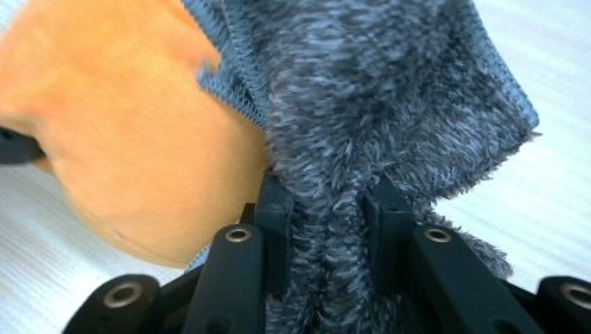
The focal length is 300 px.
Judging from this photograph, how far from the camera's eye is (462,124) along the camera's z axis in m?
0.097

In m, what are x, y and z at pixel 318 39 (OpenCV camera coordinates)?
(0.006, -0.032, 0.077)

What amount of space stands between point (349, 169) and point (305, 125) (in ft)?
0.060

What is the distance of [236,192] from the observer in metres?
0.105

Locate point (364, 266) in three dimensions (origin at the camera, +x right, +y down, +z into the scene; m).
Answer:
(0.019, 0.027, 0.082)

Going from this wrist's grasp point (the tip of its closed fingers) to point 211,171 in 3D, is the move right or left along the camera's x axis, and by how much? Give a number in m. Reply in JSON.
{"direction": "left", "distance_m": 0.041}

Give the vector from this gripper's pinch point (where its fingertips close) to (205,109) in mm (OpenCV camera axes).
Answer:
(-43, -28, 2)

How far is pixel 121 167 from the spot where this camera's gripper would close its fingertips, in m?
0.077

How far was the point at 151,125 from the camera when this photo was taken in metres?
0.115

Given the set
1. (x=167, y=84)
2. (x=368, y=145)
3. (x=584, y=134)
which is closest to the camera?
(x=368, y=145)

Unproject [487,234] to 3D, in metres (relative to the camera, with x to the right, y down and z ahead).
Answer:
(0.118, 0.042, 0.184)

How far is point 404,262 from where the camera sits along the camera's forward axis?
7.5 cm

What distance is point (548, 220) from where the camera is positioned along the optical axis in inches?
7.37

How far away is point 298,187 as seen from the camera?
8.5 centimetres

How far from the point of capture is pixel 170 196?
103mm

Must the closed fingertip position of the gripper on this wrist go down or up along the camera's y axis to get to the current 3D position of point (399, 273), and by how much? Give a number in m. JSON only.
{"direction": "down", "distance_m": 0.021}

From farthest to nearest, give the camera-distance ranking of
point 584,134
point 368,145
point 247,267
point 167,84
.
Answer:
point 584,134, point 167,84, point 368,145, point 247,267

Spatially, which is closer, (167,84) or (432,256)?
(432,256)

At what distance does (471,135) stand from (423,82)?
0.93 inches

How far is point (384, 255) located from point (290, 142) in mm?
38

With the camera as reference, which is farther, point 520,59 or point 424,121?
point 520,59

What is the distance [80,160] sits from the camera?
0.381ft

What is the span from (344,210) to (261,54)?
5.0cm

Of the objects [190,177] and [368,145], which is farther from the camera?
[190,177]

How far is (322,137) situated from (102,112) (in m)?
0.088

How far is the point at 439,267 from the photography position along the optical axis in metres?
0.060

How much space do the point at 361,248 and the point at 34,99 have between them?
129mm
